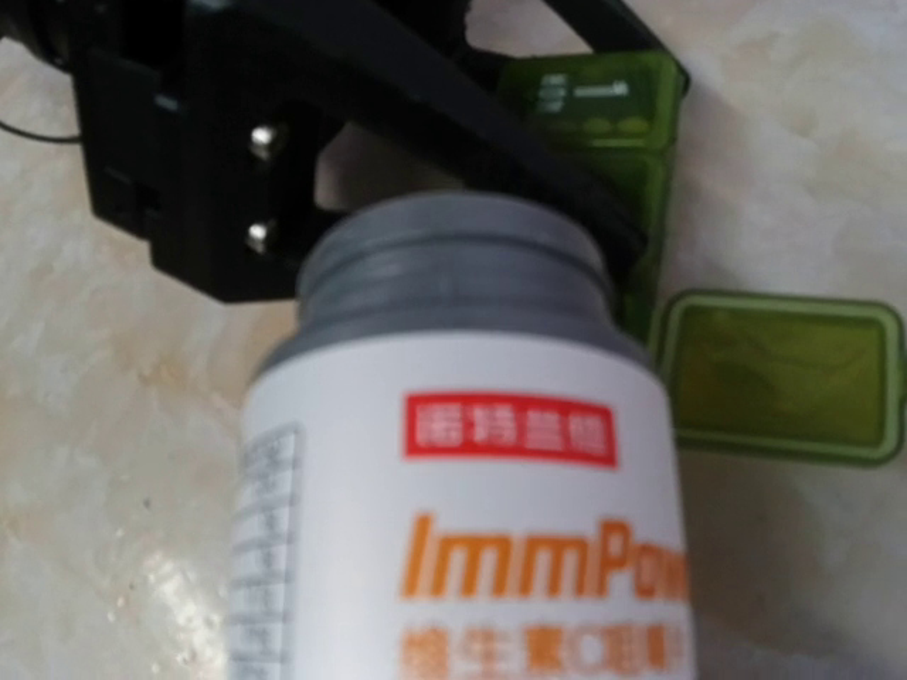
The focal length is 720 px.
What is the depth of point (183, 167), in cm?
11.3
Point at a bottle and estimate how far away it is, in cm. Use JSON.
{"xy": [461, 495], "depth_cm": 5.8}
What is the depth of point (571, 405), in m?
0.06
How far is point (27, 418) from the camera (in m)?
0.18
